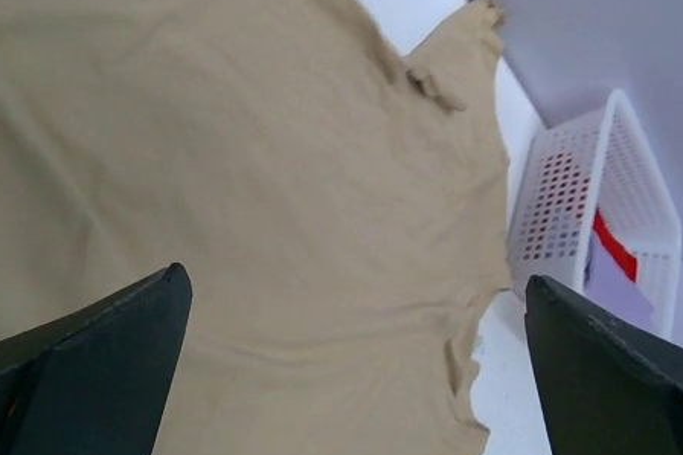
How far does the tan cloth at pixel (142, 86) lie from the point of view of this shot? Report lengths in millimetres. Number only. 334
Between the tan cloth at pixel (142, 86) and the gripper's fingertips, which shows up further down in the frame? the gripper's fingertips
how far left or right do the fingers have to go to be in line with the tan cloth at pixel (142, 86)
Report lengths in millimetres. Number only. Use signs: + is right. -129
